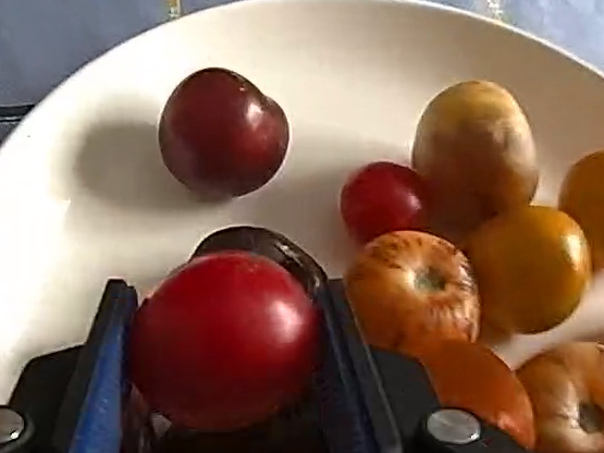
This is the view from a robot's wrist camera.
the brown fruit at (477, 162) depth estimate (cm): 18.5
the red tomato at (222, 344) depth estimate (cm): 10.3
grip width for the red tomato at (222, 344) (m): 0.032
